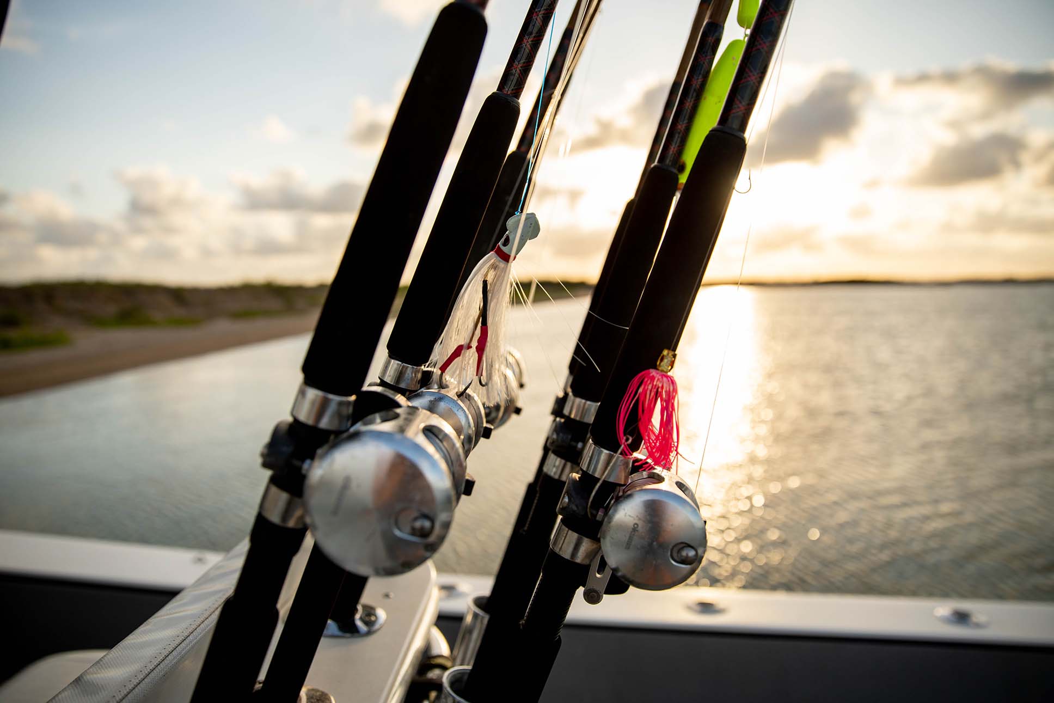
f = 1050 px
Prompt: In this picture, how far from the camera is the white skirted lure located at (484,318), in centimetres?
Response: 86.6 cm

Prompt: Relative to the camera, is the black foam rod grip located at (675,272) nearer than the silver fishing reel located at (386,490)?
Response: no

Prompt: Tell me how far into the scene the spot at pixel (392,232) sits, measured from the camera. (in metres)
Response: 0.706 m

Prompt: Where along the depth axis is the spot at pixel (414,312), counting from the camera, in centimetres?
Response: 83.3 cm

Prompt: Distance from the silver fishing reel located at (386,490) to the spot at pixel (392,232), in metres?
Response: 0.182 m

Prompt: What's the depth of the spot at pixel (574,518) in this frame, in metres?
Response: 0.842 m

